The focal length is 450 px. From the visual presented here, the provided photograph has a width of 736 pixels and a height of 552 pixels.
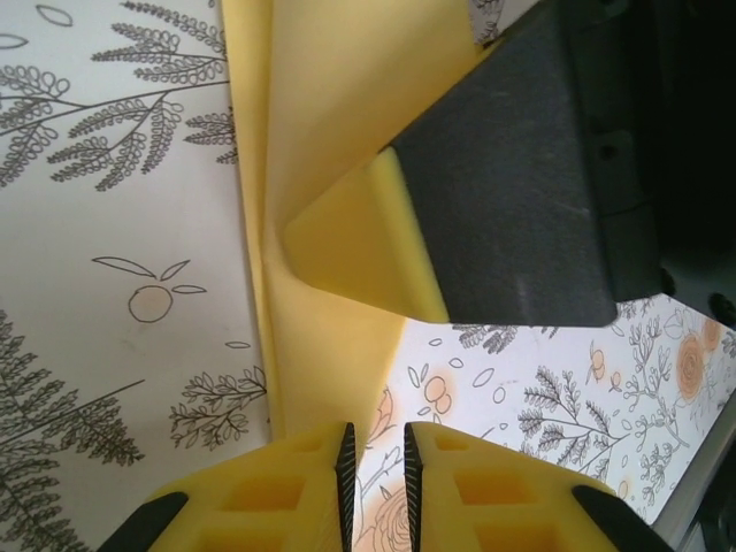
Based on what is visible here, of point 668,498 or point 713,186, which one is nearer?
point 713,186

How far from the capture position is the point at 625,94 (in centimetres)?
7.6

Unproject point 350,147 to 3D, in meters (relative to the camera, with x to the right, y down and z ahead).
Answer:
(-0.005, -0.030, 0.105)

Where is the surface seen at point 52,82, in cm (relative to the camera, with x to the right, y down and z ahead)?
(-6.1, -3.7, 8.5)

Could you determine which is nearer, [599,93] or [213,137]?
[599,93]

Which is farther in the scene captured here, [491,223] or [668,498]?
[668,498]

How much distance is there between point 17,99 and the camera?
0.082m

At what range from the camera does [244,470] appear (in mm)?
70

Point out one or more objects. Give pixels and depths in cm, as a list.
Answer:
- yellow paper [335,138]: 10.4 cm

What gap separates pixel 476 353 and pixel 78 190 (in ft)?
0.404

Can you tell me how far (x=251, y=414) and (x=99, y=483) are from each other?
0.033 metres

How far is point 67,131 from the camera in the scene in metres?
0.086

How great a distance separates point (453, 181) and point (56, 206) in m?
0.075

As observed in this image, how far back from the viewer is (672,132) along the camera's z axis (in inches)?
2.97

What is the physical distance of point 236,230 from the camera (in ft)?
0.347

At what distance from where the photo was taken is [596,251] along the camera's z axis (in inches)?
3.14

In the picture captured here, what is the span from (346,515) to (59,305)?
6.8cm

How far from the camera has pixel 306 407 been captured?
0.364 ft
